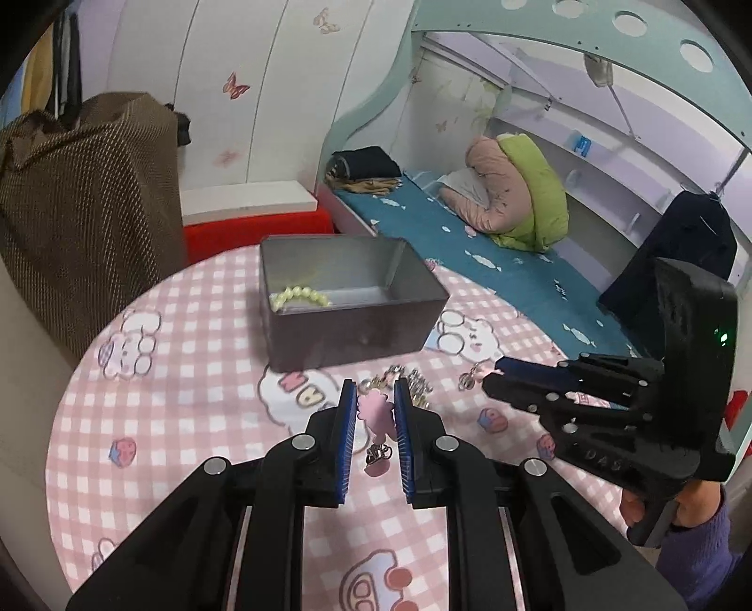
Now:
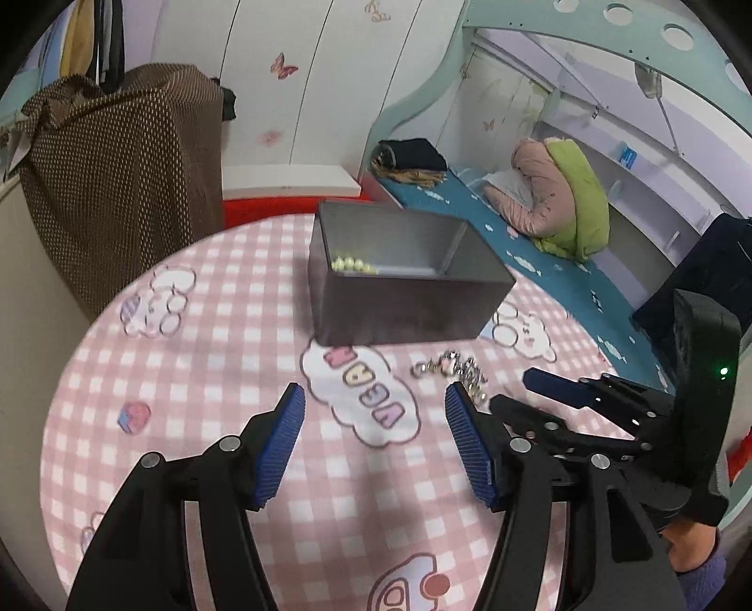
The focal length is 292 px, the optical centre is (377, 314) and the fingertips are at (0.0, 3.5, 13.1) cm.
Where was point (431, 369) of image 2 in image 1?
[375, 385]
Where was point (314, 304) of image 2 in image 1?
[266, 335]
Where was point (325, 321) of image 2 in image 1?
[275, 352]
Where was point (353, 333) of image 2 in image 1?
[303, 360]
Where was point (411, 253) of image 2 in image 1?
[355, 274]
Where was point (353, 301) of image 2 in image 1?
[297, 333]
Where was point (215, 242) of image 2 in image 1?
[175, 282]
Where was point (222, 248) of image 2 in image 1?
[182, 287]
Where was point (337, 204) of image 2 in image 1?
[279, 240]
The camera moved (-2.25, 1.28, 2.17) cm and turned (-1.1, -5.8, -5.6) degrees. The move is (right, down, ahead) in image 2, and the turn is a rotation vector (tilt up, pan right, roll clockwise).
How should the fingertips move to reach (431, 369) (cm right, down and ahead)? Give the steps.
Match in image 1: (375, 385)
Lens distortion: small
Without the rotation = (375, 385) rotated by (1.1, 5.8, 5.6) degrees = (398, 380)
Shift in x = 398 − 431 = -33 px
Pixels from centre = 398 − 377 = 21 px
Depth = (focal length × move right − pixels from centre × move ahead) ÷ shift = (292 × (-2.25) − 21 × 2.17) ÷ (-33) = (-657 − 45.57) ÷ (-33) = -702.57 ÷ (-33) = 21.3 cm
Right of the camera = (x − centre x) × depth ÷ focal length = (431 − 377) × 21.3 ÷ 292 = 3.9 cm
Down from the camera = (y − centre y) × depth ÷ focal length = (369 − 314) × 21.3 ÷ 292 = 4.0 cm
Offset = (right, down, depth) − fingertips = (3.9, 4.0, 21.3) − (0.0, 3.5, 13.1) = (3.9, 0.5, 8.2) cm
Between the fingers? no
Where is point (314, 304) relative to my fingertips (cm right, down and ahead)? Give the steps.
Match in image 1: (266, 335)
Lens distortion: too large to triangulate
Depth by eye ≈ 21.9 cm
Right of the camera ≈ -4.9 cm
Down from the camera ≈ -0.8 cm
Offset = (right, down, depth) − fingertips = (-4.9, -0.8, 21.9) − (0.0, 3.5, 13.1) = (-4.9, -4.3, 8.8) cm
Between the fingers? no
